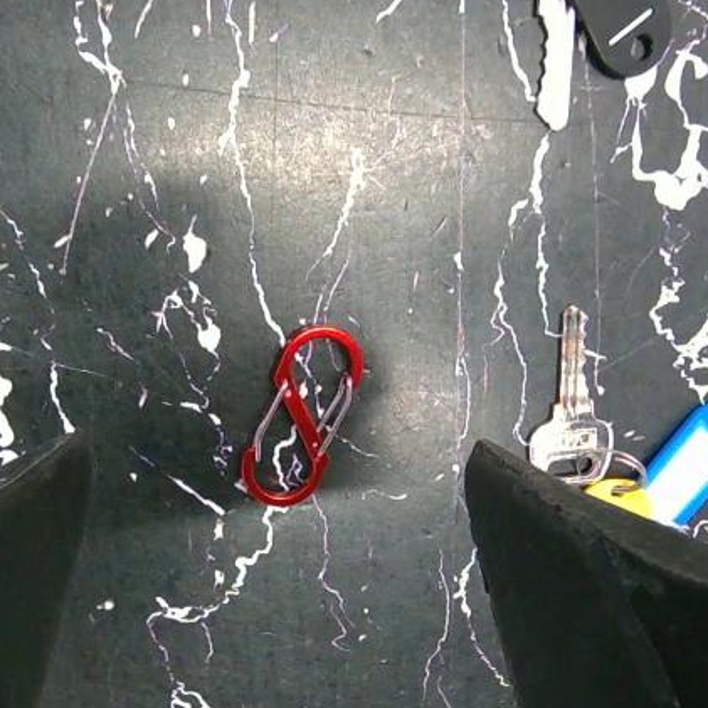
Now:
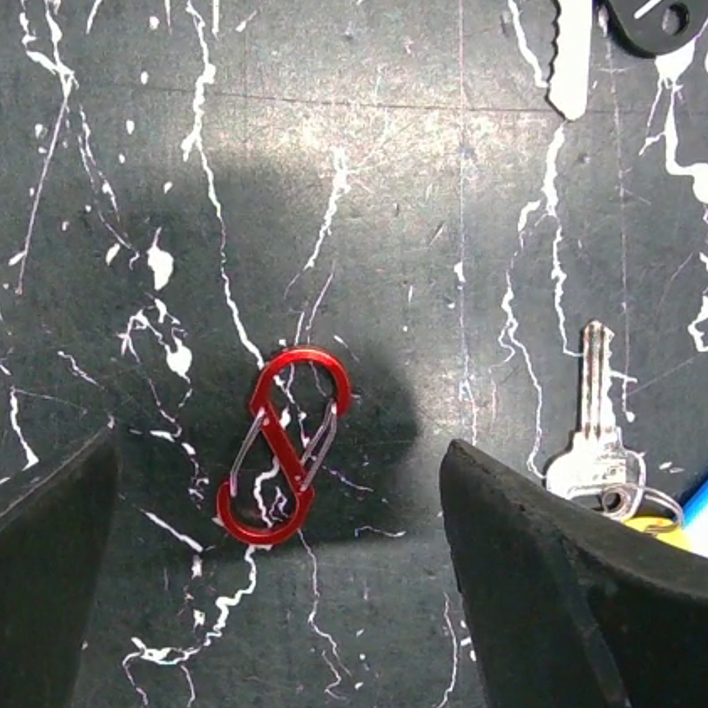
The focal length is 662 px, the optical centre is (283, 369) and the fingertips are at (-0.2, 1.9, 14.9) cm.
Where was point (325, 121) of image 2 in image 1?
[345, 125]
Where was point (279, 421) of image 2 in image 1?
[299, 394]
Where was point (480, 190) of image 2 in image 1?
[477, 189]
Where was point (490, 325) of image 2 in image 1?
[483, 308]
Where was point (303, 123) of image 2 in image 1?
[326, 125]
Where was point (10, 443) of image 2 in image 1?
[49, 414]
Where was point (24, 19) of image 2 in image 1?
[77, 22]
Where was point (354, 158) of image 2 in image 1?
[369, 158]
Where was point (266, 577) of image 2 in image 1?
[281, 538]
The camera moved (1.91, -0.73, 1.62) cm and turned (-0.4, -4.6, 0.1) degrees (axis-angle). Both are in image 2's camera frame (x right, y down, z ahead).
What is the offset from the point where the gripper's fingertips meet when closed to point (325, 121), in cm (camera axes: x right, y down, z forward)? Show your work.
In image 1: (345, 125)
Lens distortion: small
With the camera's turn undone = (345, 125) rotated by (0.4, 4.6, -0.1) degrees = (399, 117)
Parallax in x = 399 - 325 = 74 px
Pixels from centre = 399 - 283 = 116 px
Depth = (focal length * move right - pixels from centre * move ahead) / parallax = (662 * 1.91 - 116 * 1.62) / 74 = (1264.42 - 187.92) / 74 = 1076.5 / 74 = 14.5 cm
Right of the camera = (x - centre x) * depth / focal length = (325 - 283) * 14.5 / 662 = 0.9 cm
Down from the camera = (y - centre y) * depth / focal length = (121 - 369) * 14.5 / 662 = -5.4 cm
Offset = (right, down, depth) - fingertips = (0.9, -5.4, 14.5) - (-0.2, 1.9, 14.9) = (1.1, -7.3, -0.4) cm
Between the fingers? no
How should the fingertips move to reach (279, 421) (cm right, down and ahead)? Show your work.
In image 1: (299, 394)
Lens distortion: small
With the camera's turn undone = (299, 394) rotated by (0.4, 4.6, -0.1) degrees = (352, 389)
Parallax in x = 352 - 279 = 73 px
Pixels from centre = 352 - 283 = 69 px
Depth = (focal length * move right - pixels from centre * move ahead) / parallax = (662 * 1.91 - 69 * 1.62) / 73 = (1264.42 - 111.78) / 73 = 1152.64 / 73 = 15.8 cm
Right of the camera = (x - centre x) * depth / focal length = (279 - 283) * 15.8 / 662 = -0.1 cm
Down from the camera = (y - centre y) * depth / focal length = (421 - 369) * 15.8 / 662 = 1.2 cm
Offset = (right, down, depth) - fingertips = (-0.1, 1.2, 15.8) - (-0.2, 1.9, 14.9) = (0.1, -0.7, 0.9) cm
Between the fingers? maybe
